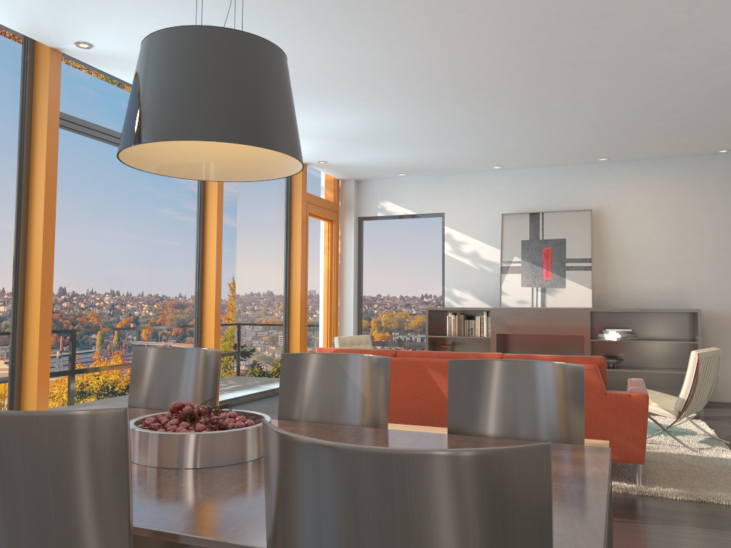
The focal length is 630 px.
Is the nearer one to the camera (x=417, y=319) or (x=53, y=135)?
(x=53, y=135)

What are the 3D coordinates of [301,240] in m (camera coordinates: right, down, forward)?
(-0.88, -0.38, 8.69)

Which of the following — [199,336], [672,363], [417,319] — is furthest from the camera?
[417,319]

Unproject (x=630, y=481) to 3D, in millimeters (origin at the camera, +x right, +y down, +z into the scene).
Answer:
(1738, 1400, 4149)

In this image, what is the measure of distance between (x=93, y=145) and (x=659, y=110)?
541 cm

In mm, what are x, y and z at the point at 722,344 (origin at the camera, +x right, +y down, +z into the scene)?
(4496, 956, 7982)

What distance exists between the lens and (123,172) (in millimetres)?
5857

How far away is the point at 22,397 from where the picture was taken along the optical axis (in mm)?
4774

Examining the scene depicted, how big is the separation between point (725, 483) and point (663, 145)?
15.7 ft

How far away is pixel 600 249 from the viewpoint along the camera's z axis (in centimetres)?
859

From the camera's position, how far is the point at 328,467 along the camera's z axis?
0.89m

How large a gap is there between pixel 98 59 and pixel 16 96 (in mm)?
699

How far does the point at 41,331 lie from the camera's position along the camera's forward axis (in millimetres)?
4765

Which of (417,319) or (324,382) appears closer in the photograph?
(324,382)

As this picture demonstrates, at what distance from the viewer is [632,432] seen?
3950 millimetres

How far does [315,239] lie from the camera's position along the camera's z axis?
931 centimetres

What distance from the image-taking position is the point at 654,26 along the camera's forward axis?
446 cm

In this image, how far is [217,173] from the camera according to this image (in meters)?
2.25

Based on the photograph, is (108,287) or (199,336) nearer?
(108,287)

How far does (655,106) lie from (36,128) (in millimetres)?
5575

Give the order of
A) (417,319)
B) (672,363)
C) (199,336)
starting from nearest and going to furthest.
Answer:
(199,336), (672,363), (417,319)

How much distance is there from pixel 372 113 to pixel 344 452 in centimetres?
591

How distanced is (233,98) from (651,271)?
779 cm
